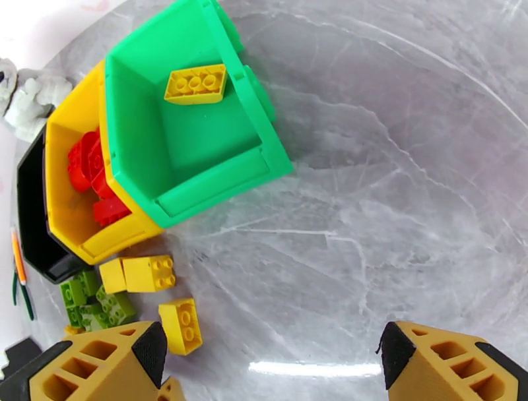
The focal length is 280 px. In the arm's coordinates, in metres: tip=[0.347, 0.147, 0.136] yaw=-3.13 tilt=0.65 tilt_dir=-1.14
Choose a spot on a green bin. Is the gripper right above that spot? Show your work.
Green bin: at (198, 158)
Where the gripper would land: (323, 281)
Offset right in the picture ≈ -0.110 m
Offset up in the picture ≈ 0.107 m
Picture right, in the arm's axes = (cos(yaw), sin(yaw)) = (cos(-3.13), sin(-3.13)) = (-1.000, -0.012)
Picture up, in the arm's axes = (-sin(yaw), cos(yaw)) = (0.012, -1.000)
Move = offset right × picture right + offset up × picture up = -0.110 × (-1.000, -0.012) + 0.107 × (0.012, -1.000) = (0.111, -0.106) m
Target = tip + move = (0.347, 0.147) + (0.111, -0.106) = (0.458, 0.041) m
Length of the move = √(0.111² + (-0.106)²) = 0.153 m
Lined up (within 0.02 m)? 0.153 ≥ 0.02, so no
